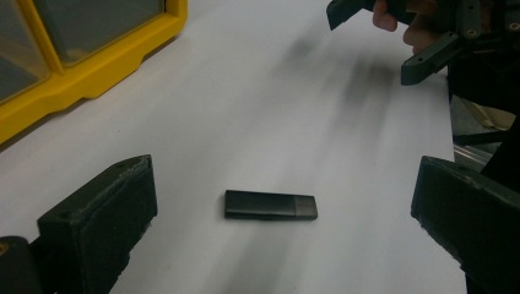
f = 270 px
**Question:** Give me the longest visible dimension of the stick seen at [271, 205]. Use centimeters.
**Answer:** About 5.9 cm

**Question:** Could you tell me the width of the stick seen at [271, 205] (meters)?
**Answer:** About 0.017 m

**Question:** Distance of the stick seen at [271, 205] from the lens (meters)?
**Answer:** About 0.168 m

